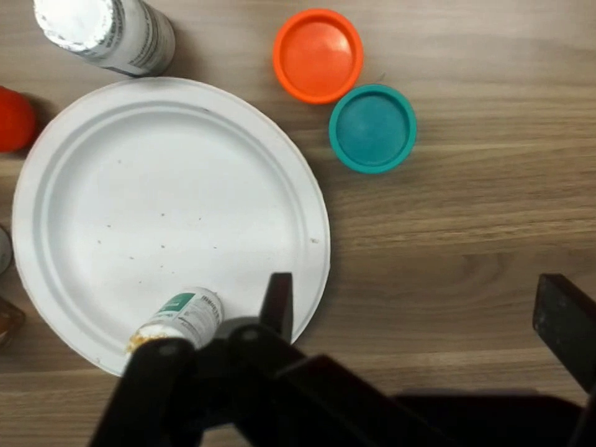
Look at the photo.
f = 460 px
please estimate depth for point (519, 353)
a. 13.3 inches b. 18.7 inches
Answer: a
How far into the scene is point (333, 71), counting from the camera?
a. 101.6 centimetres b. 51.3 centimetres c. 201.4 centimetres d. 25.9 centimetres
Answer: d
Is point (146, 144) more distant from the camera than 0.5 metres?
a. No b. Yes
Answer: a
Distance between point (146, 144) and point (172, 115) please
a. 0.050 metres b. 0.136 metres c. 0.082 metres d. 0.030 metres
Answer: d
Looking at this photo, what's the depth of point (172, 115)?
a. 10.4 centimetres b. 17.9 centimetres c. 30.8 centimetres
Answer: c
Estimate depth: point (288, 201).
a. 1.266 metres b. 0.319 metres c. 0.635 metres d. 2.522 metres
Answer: b
